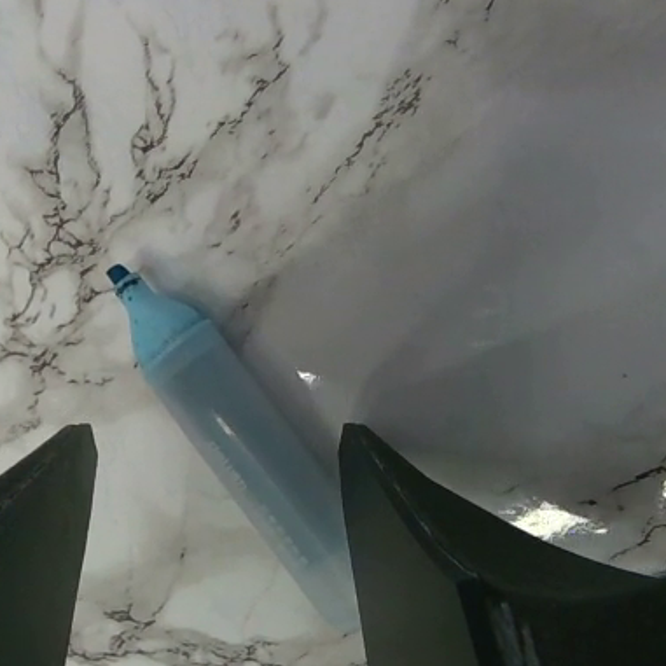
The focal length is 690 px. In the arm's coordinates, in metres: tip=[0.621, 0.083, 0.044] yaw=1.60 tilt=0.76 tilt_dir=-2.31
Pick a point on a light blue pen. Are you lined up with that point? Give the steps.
Light blue pen: at (217, 404)
Spot straight below the gripper: (244, 422)
Gap right in the picture ≈ -0.006 m
Gap up in the picture ≈ 0.003 m
Picture right, in the arm's axes = (cos(yaw), sin(yaw)) = (cos(1.60), sin(1.60)) = (-0.029, 1.000)
Picture up, in the arm's axes = (-sin(yaw), cos(yaw)) = (-1.000, -0.029)
Move = gap right · picture right + gap up · picture up = -0.006 · (-0.029, 1.000) + 0.003 · (-1.000, -0.029) = (-0.003, -0.006) m
Goal = tip + move = (0.621, 0.083) + (-0.003, -0.006) = (0.618, 0.077) m
Distance to move = √((-0.003)² + (-0.006)²) = 0.007 m
Lined up (within 0.02 m)? 0.007 < 0.02, so yes
